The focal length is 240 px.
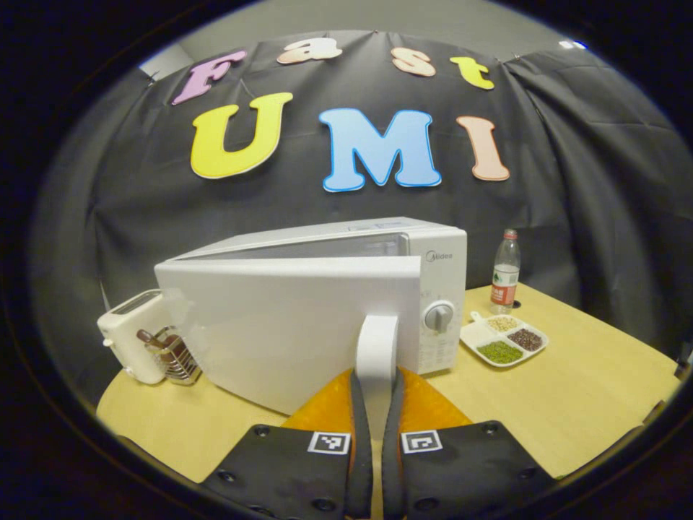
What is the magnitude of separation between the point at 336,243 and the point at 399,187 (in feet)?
1.551

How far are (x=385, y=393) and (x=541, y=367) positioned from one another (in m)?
0.379

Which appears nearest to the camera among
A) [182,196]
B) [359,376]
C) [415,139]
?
[359,376]

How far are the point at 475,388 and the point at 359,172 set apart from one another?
2.147 ft

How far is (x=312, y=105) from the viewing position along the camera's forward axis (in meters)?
0.556

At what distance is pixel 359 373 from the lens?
0.384 ft

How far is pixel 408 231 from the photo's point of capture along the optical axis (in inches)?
10.26

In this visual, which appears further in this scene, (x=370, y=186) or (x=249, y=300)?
(x=370, y=186)

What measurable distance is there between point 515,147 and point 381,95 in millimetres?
563

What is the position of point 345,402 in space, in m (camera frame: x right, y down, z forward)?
(-0.003, 0.080, 0.095)

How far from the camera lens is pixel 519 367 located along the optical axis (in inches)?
11.04

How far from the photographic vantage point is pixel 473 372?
1.012 feet

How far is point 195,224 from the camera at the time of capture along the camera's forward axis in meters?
0.570

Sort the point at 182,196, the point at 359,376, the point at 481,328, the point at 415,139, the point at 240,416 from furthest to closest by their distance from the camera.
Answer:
the point at 415,139 > the point at 182,196 > the point at 481,328 > the point at 240,416 > the point at 359,376

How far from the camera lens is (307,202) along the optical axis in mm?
625

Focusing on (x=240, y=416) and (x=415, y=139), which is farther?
(x=415, y=139)

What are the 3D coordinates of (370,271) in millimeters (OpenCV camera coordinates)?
(15, 8, 141)

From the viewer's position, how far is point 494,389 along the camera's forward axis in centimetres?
25.4

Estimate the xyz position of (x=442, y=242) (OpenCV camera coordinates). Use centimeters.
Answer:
(11.3, -2.4, 25.4)

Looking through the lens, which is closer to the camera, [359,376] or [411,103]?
[359,376]

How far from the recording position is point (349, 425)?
7.6cm

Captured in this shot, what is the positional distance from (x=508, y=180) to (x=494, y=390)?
0.782m

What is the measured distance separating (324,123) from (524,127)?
839 millimetres
